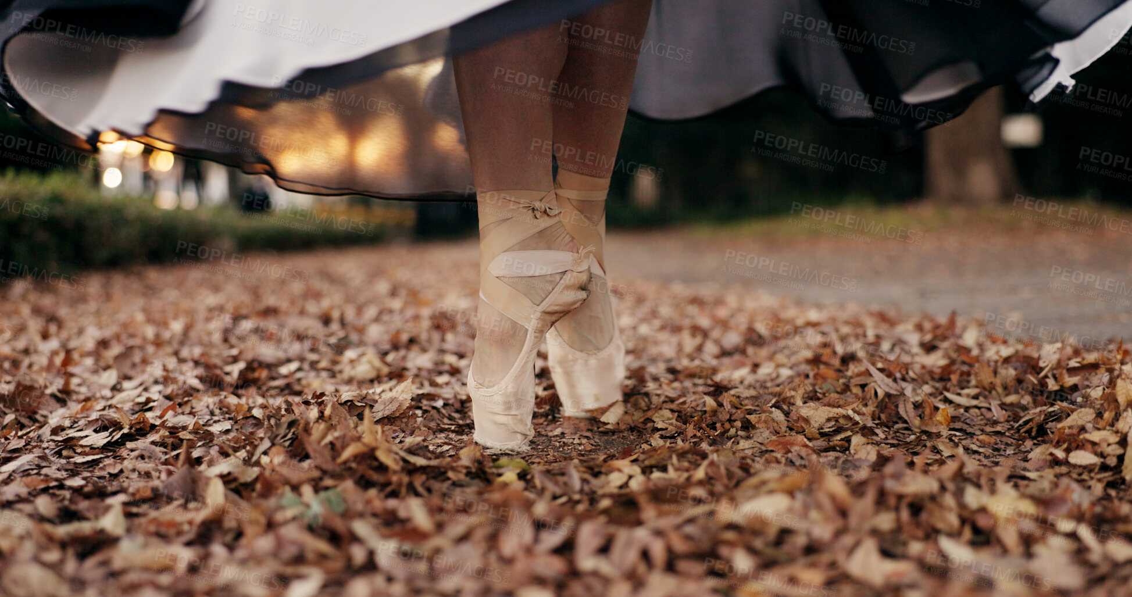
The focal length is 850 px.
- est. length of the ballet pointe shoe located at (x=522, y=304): 27.0 centimetres
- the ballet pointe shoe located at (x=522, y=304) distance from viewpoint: 88.2 centimetres
